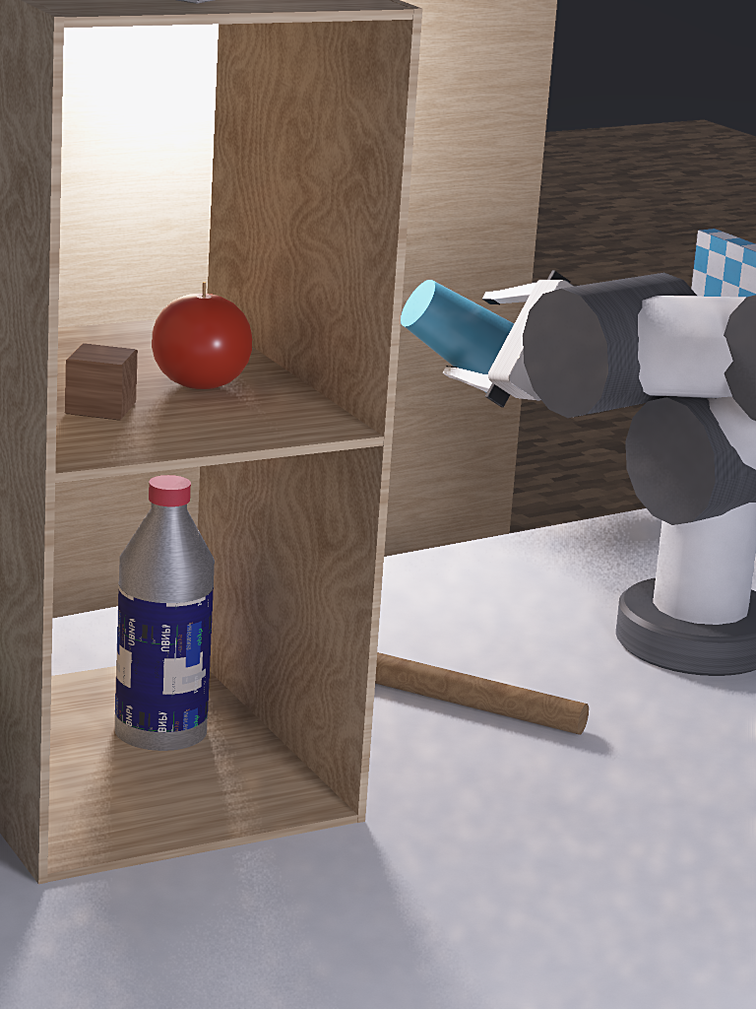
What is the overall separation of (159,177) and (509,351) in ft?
1.296

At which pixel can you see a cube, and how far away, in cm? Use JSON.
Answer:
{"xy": [100, 381], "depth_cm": 162.0}

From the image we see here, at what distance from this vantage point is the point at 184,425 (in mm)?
1628

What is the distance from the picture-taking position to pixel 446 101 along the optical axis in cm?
242.6

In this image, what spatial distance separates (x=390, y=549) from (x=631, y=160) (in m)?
4.909

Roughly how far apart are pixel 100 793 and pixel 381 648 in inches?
13.94

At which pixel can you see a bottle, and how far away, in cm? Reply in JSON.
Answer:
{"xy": [164, 625], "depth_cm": 177.0}

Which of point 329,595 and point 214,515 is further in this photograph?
point 214,515

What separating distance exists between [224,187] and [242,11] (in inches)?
13.17

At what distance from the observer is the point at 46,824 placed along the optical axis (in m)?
1.612

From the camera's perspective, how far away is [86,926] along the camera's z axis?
1.579m

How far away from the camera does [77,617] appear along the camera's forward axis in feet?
6.683

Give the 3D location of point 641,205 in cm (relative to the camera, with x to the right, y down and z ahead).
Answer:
(72.6, -82.3, 678.0)

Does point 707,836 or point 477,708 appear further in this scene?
point 477,708

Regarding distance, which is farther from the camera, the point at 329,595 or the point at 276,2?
the point at 329,595

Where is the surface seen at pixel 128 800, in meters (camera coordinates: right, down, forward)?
(-0.175, 0.208, 1.730)

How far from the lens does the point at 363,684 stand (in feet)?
5.579

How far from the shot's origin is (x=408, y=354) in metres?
2.504

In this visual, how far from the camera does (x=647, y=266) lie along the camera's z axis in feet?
20.247
